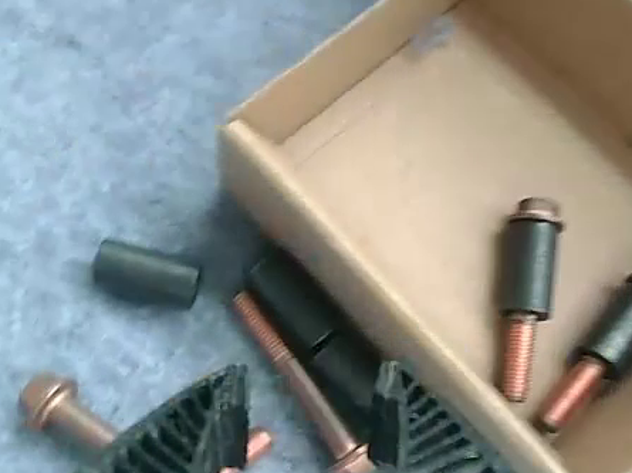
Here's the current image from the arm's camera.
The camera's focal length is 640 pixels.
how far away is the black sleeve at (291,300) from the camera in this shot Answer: 21.7 cm
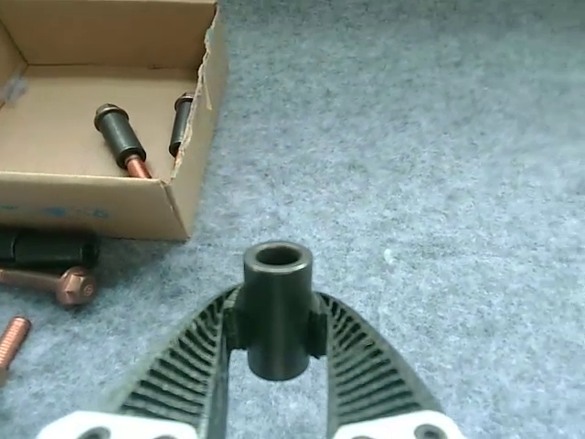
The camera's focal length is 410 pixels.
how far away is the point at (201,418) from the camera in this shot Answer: 7.7 cm
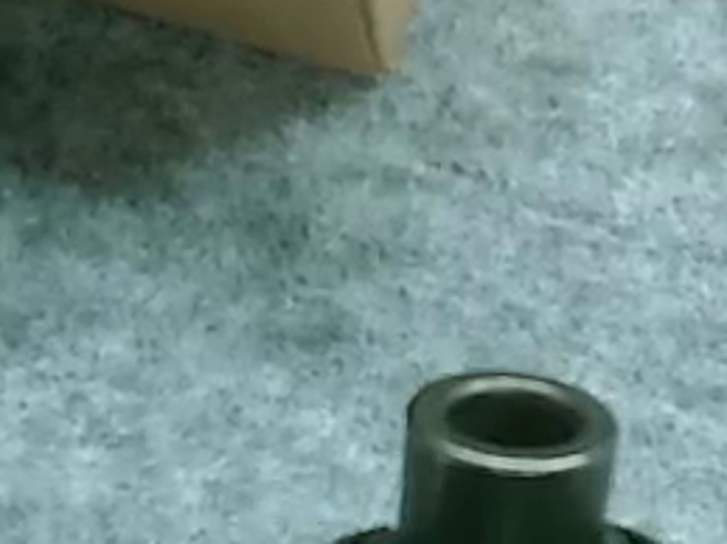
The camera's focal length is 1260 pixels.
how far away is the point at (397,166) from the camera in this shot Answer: 18.7 cm
